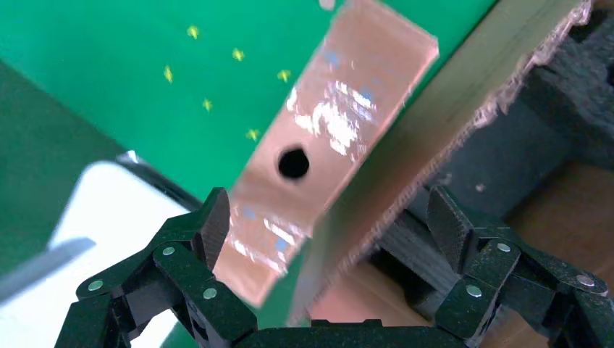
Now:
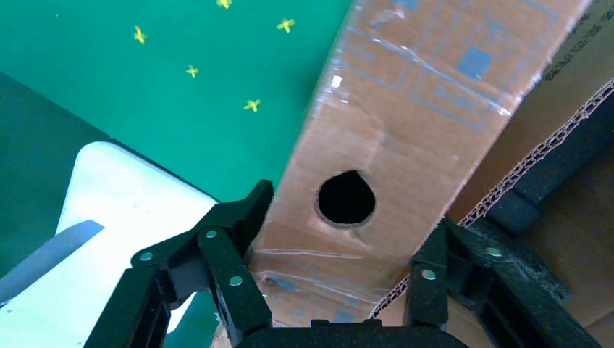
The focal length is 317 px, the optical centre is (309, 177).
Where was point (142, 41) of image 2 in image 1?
[169, 79]
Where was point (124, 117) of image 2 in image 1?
[144, 136]
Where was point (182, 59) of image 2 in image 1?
[200, 95]
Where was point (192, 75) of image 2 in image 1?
[206, 107]
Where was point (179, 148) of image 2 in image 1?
[186, 166]
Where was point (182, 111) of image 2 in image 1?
[193, 135]
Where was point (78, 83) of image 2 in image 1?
[110, 105]
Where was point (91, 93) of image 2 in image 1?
[119, 115]
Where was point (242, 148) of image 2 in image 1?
[240, 169]
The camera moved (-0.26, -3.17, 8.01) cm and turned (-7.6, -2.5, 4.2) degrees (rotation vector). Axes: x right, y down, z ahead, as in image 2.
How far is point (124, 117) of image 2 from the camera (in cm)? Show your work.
Match in image 1: (144, 136)
Lens distortion: small
With the camera's turn undone = (144, 136) rotated by (7.6, 2.5, -4.2) degrees = (153, 106)
Disparity in x = 153 − 124 = 29 px
Pixels from centre = 153 − 309 = -156 px
Depth = (focal length × move right − pixels from centre × move ahead) / disparity = (317 × (-0.26) − (-156) × 8.01) / 29 = (-82.42 − (-1249.56)) / 29 = 1167.14 / 29 = 40.2 cm
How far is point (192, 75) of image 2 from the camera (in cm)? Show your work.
Match in image 1: (206, 107)
Lens distortion: small
With the camera's turn undone = (206, 107) rotated by (7.6, 2.5, -4.2) degrees = (211, 70)
Disparity in x = 211 − 192 = 19 px
Pixels from centre = 211 − 309 = -98 px
Depth = (focal length × move right − pixels from centre × move ahead) / disparity = (317 × (-0.26) − (-98) × 8.01) / 19 = (-82.42 − (-784.98)) / 19 = 702.56 / 19 = 37.0 cm
